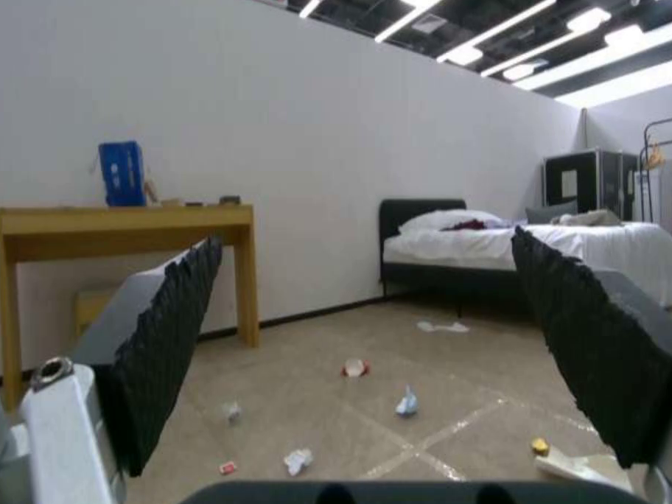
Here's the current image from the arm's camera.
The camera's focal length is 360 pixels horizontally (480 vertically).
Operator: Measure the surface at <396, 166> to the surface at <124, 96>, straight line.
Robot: approx 252.9 cm
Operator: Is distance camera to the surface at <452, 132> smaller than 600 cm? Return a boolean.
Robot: true
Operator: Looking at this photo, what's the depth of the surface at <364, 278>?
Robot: Looks like 360.4 cm.
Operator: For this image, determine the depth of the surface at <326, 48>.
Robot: The camera is 336.5 cm from the surface at <326, 48>.
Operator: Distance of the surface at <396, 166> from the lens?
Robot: Roughly 384.9 cm from the viewpoint.
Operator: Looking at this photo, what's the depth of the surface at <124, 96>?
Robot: Approximately 248.1 cm.
